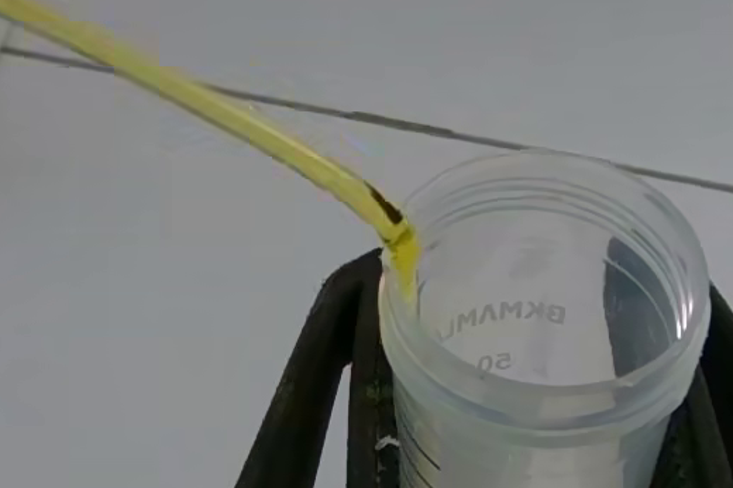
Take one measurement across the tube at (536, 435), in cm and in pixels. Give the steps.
Actual span ≈ 3.9 cm
Opposite edges: (401, 435), (664, 435)
Span in the image = 664 − 401 = 263 px
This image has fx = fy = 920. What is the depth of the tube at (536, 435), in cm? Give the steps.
Depth = focal length × actual span / span in the image = 920 × 3.9 / 263 = 13.6 cm
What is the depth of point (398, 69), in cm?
41.4
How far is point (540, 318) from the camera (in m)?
0.163
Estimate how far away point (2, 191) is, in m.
0.355
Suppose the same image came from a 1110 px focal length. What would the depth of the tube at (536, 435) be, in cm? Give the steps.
Depth = focal length × actual span / span in the image = 1110 × 3.9 / 263 = 16.5 cm
